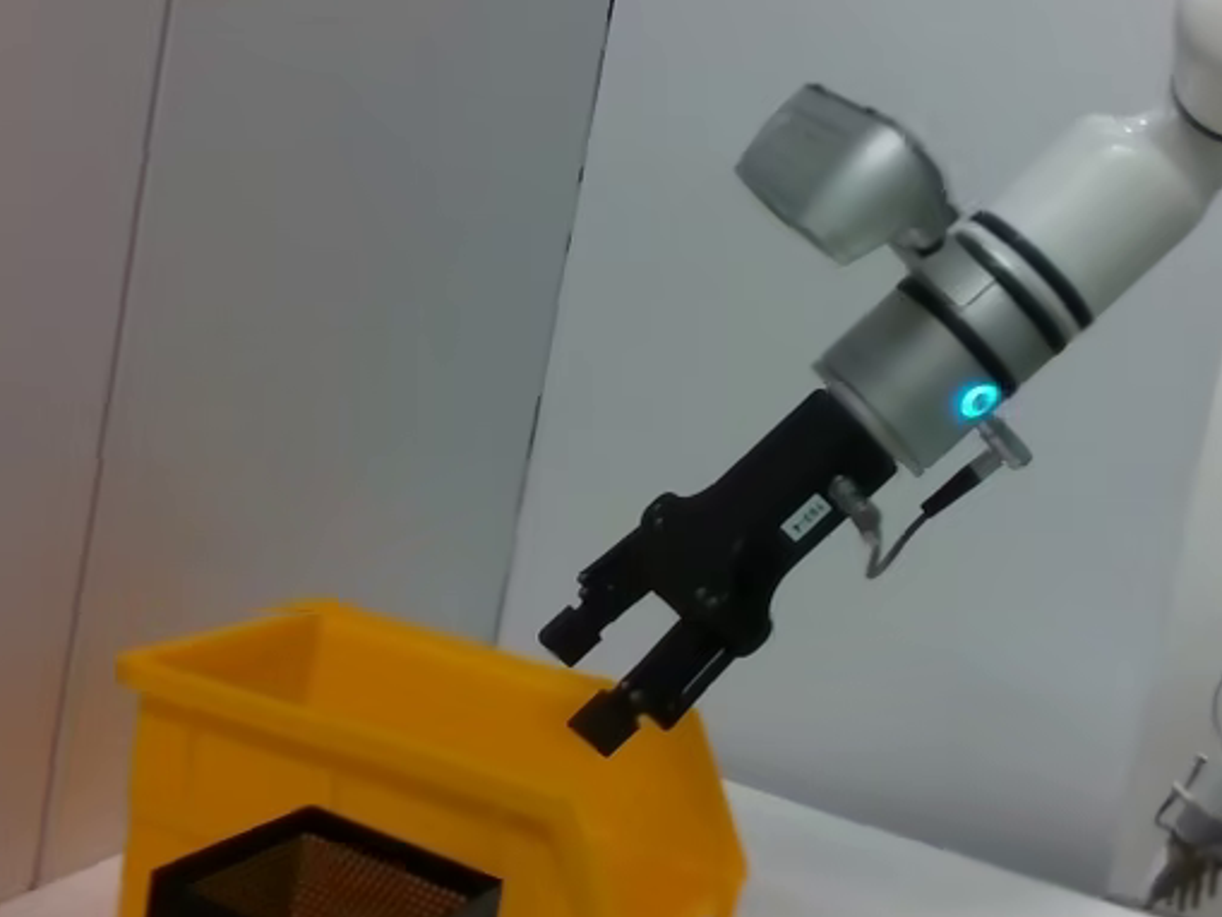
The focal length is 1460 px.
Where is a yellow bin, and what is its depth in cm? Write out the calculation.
Position in the image: (639, 817)
Endpoints: (136, 770), (735, 833)
Apparent span = √((735 − 136)² + (833 − 770)²) = 602 px
Actual span ≈ 23.6 cm
Depth = focal length × actual span ÷ apparent span = 1460 × 23.6 ÷ 602 = 57.2 cm
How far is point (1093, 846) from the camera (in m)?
0.86
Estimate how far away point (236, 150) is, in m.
0.62
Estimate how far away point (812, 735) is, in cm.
91.5
